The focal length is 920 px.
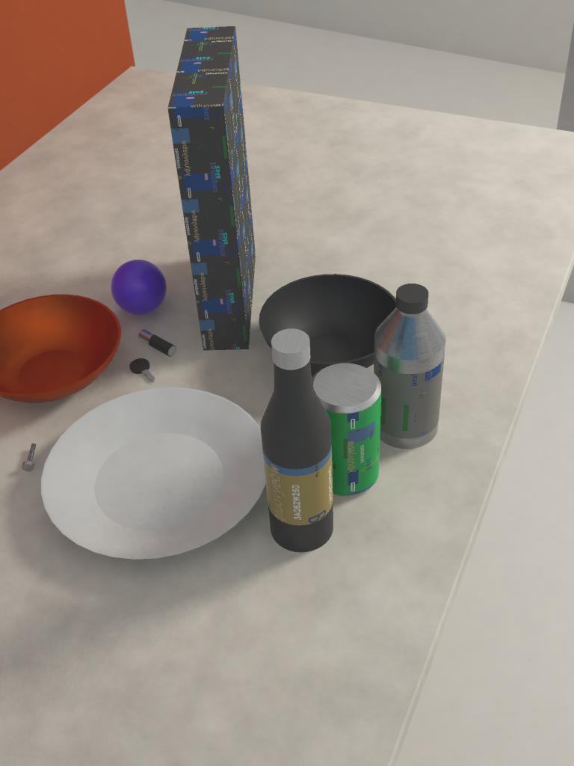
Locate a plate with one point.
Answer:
[154, 473]

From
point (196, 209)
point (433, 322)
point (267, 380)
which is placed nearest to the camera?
point (433, 322)

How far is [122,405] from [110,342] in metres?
0.102

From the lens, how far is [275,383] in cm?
73.8

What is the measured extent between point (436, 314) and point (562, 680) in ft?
2.888

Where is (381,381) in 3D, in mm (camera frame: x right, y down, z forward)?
(92, -2, 895)

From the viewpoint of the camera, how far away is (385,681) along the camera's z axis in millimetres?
752

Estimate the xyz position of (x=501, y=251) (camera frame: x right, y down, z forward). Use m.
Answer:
(0.277, -0.169, 1.184)

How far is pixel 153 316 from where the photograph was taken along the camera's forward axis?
1.122 m

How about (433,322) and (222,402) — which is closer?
(433,322)

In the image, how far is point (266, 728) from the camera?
28.62 inches

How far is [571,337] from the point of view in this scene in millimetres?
2325

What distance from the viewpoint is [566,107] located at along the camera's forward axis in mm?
2092

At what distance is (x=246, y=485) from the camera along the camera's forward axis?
2.934ft

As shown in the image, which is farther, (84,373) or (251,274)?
(251,274)

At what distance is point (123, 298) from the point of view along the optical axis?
3.558 ft

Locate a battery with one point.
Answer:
(157, 342)

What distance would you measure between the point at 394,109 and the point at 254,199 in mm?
337

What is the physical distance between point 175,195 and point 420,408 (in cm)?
59.3
